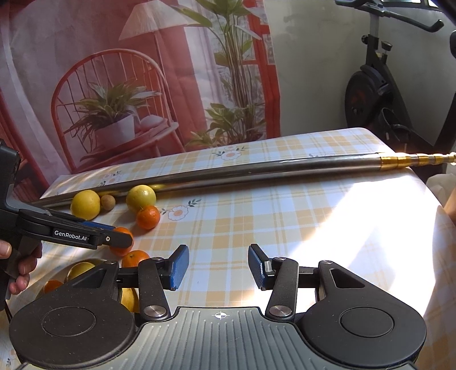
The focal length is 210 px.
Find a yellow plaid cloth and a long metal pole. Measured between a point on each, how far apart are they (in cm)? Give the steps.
Yellow plaid cloth: at (382, 225), depth ≈ 20.7 cm
Long metal pole: at (273, 170), depth ≈ 30.2 cm
Gap across the image ≈ 14.7 cm
Depth gap = 30.2 − 20.7 = 9.5 cm
Total distance = √(gap across the image² + depth gap²) = √(14.7² + 9.5²) = 17.5 cm
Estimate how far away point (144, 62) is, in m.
0.56
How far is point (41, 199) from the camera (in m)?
0.41
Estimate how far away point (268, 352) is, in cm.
4.2
